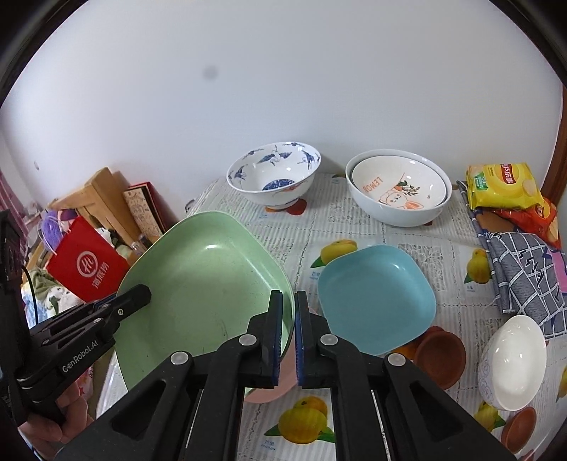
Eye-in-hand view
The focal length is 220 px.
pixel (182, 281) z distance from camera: 18 centimeters
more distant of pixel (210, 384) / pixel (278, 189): Pixel (278, 189)
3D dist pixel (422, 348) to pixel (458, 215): 29 centimeters
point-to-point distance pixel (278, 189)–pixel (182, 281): 21 centimeters
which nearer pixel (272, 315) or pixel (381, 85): Pixel (272, 315)
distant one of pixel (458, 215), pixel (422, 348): Pixel (458, 215)
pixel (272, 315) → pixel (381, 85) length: 43 centimeters
